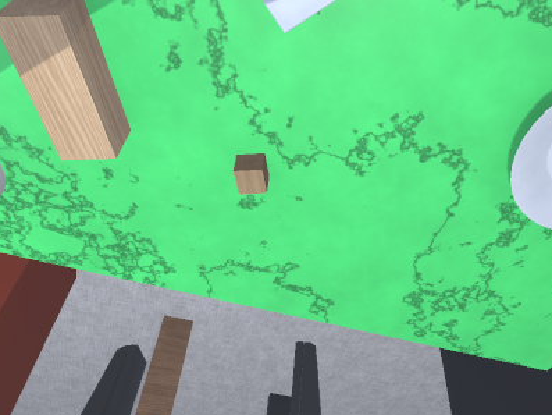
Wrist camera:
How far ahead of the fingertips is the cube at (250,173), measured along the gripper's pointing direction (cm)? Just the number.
28.6

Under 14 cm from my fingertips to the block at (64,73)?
no

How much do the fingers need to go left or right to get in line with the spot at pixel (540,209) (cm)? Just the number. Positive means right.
21.9

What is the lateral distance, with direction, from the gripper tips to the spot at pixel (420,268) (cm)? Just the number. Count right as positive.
11.5

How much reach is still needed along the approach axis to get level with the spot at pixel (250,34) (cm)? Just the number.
31.1

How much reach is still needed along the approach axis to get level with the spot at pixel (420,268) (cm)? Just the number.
31.4

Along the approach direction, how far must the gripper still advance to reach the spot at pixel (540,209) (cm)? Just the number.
29.9

